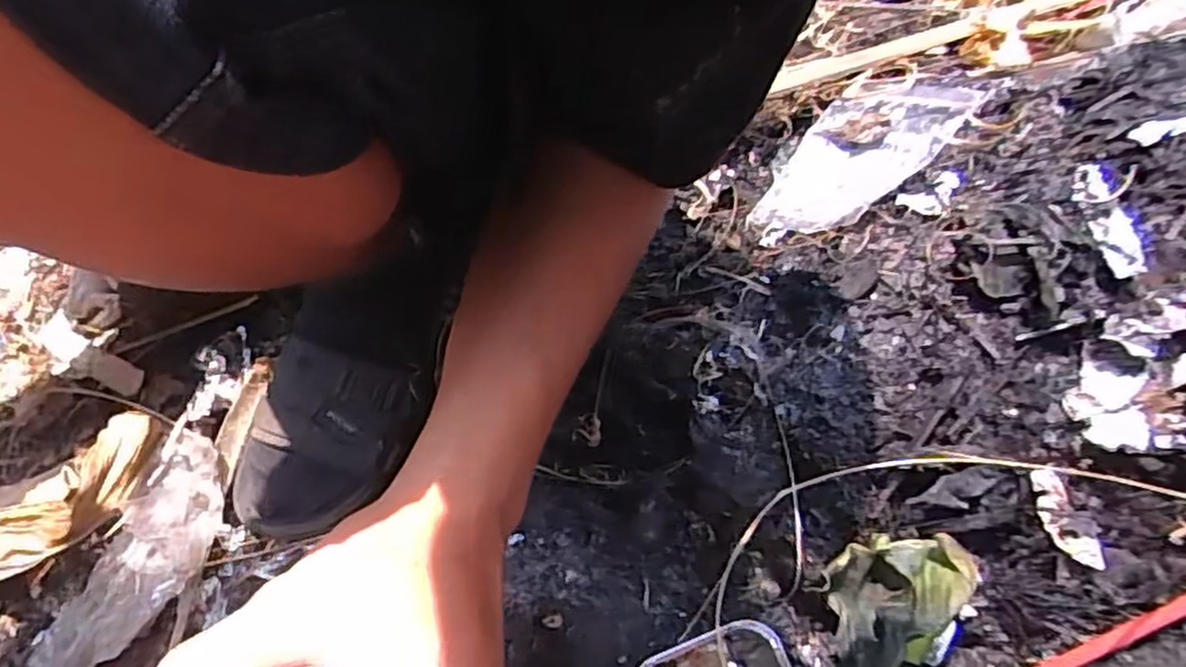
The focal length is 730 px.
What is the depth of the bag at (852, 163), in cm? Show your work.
Edges: (765, 244), (968, 88)
Actual size ≈ 16.0 cm
Apparent size = √((968 - 765)² + (244 - 88)²) = 256 px
Distance = focal length × actual size / apparent size = 730 × 16.0 / 256 = 45.6 cm
